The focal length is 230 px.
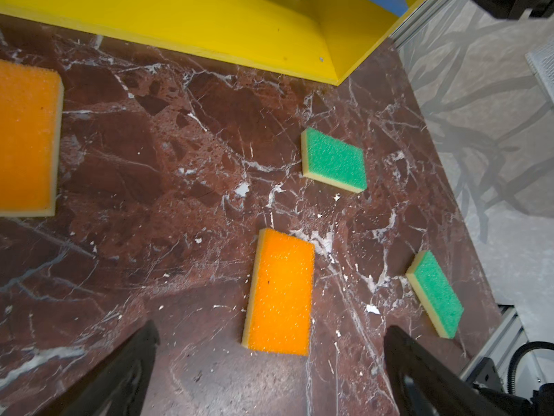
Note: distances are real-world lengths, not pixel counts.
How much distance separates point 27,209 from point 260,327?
0.208 metres

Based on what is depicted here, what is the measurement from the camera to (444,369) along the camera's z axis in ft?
0.235

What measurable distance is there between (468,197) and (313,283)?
574mm

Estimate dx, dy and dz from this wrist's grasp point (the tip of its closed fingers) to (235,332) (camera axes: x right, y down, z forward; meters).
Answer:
(-0.039, 0.067, 0.137)

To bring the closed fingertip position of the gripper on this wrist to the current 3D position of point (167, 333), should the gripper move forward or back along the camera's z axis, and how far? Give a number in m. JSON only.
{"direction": "forward", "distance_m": 0.105}

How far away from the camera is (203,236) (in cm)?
24.0

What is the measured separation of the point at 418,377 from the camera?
0.075 metres

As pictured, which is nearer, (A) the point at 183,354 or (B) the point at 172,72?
(A) the point at 183,354

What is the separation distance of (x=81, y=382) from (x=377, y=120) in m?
0.552

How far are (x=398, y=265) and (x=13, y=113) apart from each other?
48.8 centimetres

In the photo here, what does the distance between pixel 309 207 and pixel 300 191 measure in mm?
25

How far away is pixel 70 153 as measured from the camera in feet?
0.652

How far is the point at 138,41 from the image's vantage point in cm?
25.8

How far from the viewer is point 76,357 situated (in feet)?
0.547

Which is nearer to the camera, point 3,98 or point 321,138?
point 3,98

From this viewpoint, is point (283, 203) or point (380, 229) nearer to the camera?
point (283, 203)

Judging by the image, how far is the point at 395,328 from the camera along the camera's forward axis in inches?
3.55

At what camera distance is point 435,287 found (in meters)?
0.398

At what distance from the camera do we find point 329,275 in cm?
31.5

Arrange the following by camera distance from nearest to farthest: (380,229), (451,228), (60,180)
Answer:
(60,180) < (380,229) < (451,228)

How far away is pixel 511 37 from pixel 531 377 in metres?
0.699

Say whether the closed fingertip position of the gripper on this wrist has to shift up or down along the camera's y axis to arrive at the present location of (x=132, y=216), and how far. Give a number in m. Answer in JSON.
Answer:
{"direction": "up", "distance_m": 0.042}

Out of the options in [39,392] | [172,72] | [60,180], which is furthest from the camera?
[172,72]

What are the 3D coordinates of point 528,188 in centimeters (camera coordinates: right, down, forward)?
(56.2, -4.0, 54.1)

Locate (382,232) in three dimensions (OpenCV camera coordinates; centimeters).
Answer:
(17.6, 3.9, 39.9)

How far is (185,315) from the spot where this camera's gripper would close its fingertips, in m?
0.149

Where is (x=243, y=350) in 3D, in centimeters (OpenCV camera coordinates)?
(-3.4, 13.3, 23.2)
